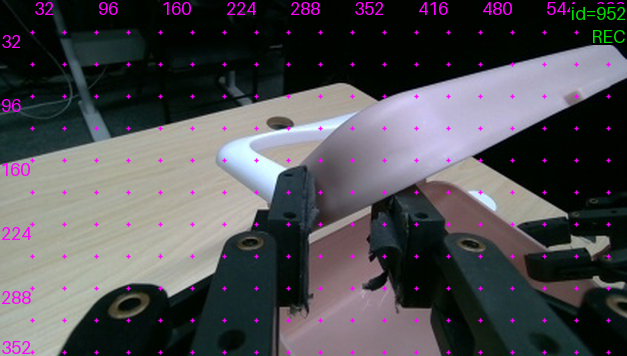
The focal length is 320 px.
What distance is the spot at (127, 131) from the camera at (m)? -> 1.519
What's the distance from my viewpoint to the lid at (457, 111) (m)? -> 0.093
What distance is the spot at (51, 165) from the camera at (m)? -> 0.429
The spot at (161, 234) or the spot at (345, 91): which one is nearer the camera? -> spot at (161, 234)
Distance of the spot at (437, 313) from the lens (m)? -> 0.075
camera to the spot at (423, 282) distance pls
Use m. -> 0.080
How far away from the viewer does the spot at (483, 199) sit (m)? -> 0.491
